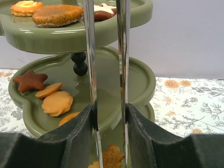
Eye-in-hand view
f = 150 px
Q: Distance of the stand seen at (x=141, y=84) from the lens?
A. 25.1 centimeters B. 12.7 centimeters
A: A.
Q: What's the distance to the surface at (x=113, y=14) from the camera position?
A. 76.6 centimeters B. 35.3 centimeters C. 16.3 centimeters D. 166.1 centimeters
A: C.
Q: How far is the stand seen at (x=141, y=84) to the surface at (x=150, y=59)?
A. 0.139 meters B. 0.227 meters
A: B.
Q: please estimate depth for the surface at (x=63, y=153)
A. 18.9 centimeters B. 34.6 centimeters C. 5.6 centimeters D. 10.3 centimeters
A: C.
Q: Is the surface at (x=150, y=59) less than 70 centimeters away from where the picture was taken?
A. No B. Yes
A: B.
